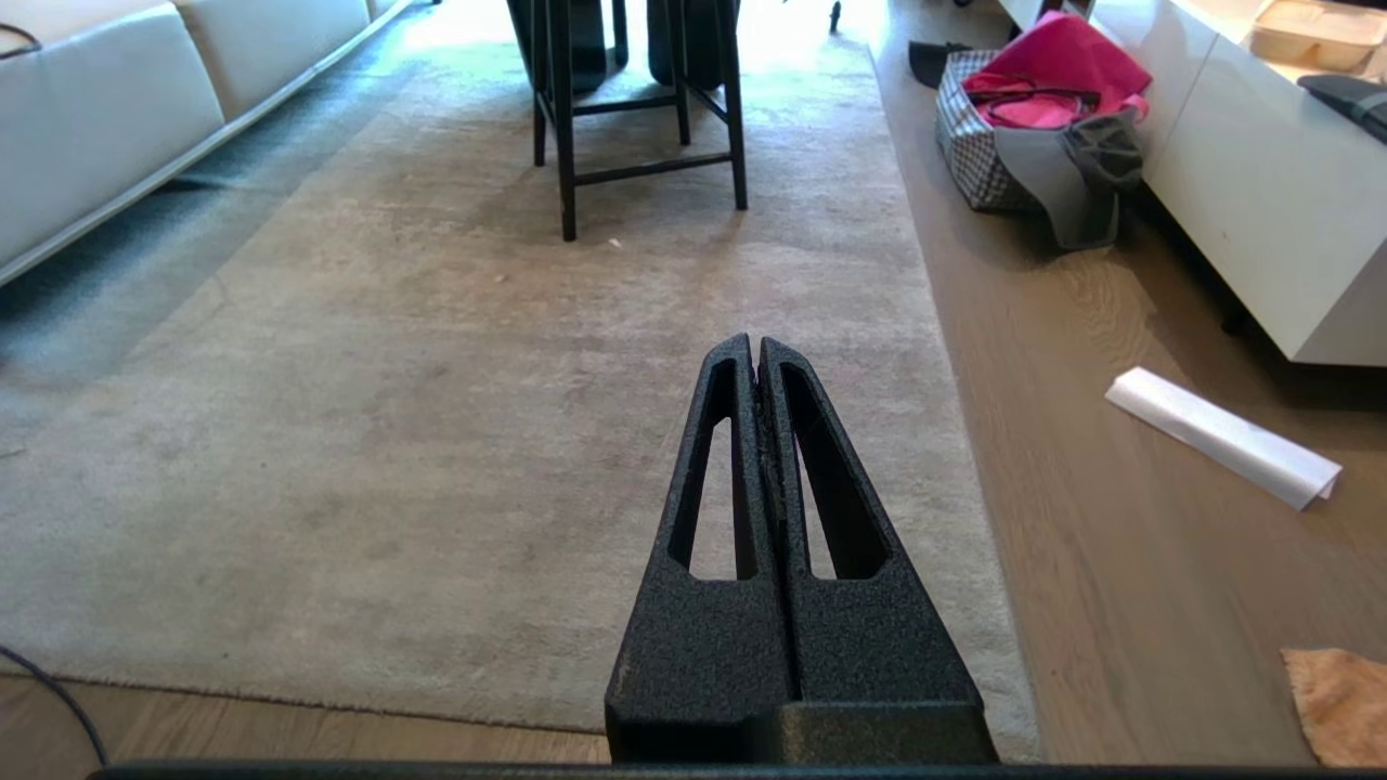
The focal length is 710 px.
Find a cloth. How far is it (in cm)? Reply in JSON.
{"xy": [1062, 77], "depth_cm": 163.1}
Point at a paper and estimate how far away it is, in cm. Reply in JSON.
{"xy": [1269, 458], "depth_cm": 100.3}
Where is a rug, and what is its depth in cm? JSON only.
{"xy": [344, 386], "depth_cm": 115.2}
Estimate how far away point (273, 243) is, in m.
1.463
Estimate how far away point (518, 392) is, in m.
1.143
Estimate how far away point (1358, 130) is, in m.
0.943
